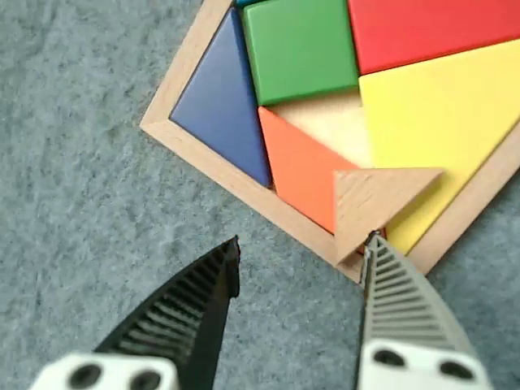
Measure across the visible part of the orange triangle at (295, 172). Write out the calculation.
Real size ~ 2.5 cm
Edges: (280, 196), (316, 140)
Size in pixels = sqrt((316 - 280)**2 + (196 - 140)**2) = 67 px
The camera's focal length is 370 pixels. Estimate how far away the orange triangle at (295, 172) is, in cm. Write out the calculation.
Distance from the camera = focal length * real size / size in pixels = 370 * 2.5 / 67 = 13.8 cm
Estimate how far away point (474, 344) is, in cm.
13.9
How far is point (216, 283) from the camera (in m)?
0.106
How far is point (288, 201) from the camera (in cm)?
13.8
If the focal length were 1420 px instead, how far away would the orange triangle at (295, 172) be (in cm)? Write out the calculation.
Distance from the camera = focal length * real size / size in pixels = 1420 * 2.5 / 67 = 53.0 cm
